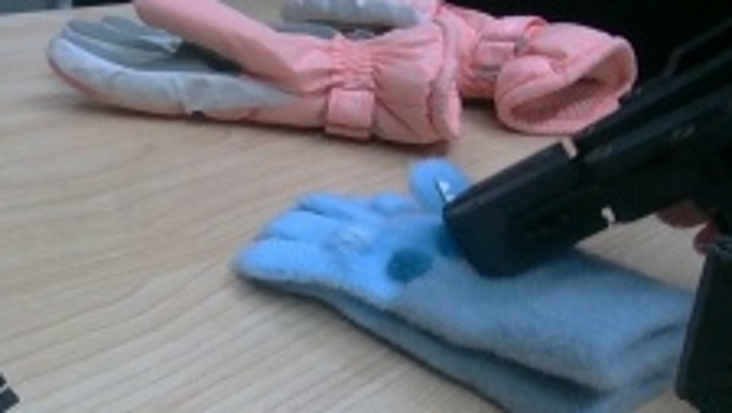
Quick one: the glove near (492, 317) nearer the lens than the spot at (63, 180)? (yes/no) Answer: Yes.
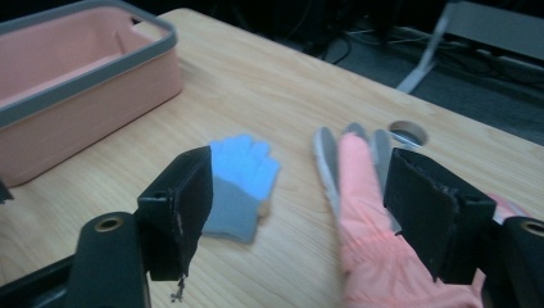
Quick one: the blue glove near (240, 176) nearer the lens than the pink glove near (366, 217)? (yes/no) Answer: No.
